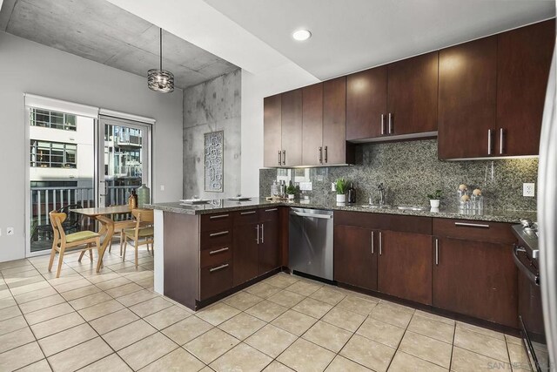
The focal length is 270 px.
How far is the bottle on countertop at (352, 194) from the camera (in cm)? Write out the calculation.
Endpoints: (351, 182), (351, 204)
Actual size ≈ 27.1 cm
Apparent size = 204 - 182 = 22 px
Distance from the camera = focal length × actual size / apparent size = 270 × 27.1 / 22 = 332.6 cm
